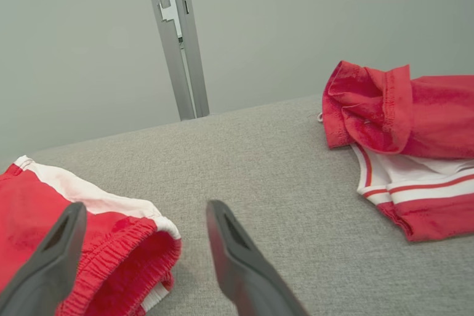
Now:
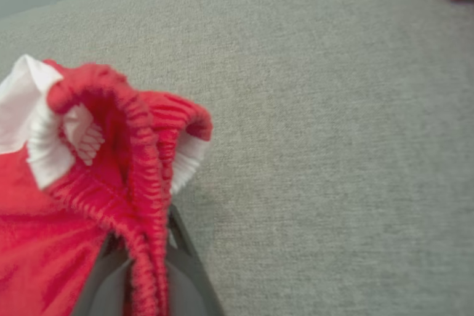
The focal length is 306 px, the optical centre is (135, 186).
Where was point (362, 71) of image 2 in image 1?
[268, 190]
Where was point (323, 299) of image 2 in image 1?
[231, 308]
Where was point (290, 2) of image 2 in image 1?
[236, 149]
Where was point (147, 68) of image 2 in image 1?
[148, 185]
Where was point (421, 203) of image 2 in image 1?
[288, 258]
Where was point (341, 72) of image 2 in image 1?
[257, 190]
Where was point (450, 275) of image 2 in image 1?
[299, 295]
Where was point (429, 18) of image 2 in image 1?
[312, 159]
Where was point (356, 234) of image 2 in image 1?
hidden
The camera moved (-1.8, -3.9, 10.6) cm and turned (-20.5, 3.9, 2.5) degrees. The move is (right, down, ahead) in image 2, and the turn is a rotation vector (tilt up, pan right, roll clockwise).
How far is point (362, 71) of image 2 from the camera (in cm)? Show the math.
In image 1: (268, 190)
Lens distortion: small
Without the rotation = (268, 190) rotated by (20.5, -3.9, -2.5) degrees = (249, 72)
Disparity in x = 249 - 362 = -113 px
Pixels from centre = 249 - 135 = 114 px
Depth = (focal length * move right - pixels from centre * move ahead) / disparity = (306 * (-1.8) - 114 * 10.6) / (-113) = (-550.8 - 1208.4) / (-113) = -1759.2 / (-113) = 15.6 cm
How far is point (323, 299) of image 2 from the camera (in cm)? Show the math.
In image 1: (231, 308)
Lens distortion: small
Without the rotation = (231, 308) rotated by (20.5, -3.9, -2.5) degrees = (205, 188)
Disparity in x = 205 - 323 = -118 px
Pixels from centre = 205 - 135 = 70 px
Depth = (focal length * move right - pixels from centre * move ahead) / disparity = (306 * (-1.8) - 70 * 10.6) / (-118) = (-550.8 - 742) / (-118) = -1292.8 / (-118) = 11.0 cm
